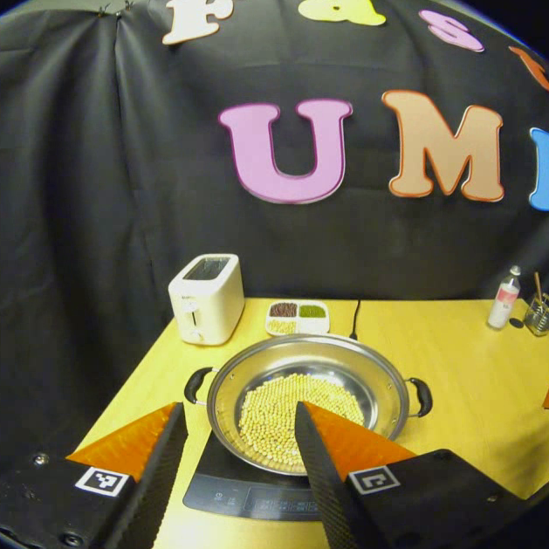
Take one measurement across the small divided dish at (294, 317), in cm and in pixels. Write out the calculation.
Actual span ≈ 15.9 cm
Edges: (266, 318), (329, 318)
Apparent span = 329 - 266 = 63 px
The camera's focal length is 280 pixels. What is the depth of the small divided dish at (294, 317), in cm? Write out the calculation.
Depth = focal length · actual span / apparent span = 280 · 15.9 / 63 = 70.7 cm
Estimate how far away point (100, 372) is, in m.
0.701
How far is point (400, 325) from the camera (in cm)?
61.2
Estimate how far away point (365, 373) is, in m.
0.376
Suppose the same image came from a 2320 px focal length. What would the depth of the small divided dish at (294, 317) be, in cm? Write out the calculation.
Depth = focal length · actual span / apparent span = 2320 · 15.9 / 63 = 585.5 cm
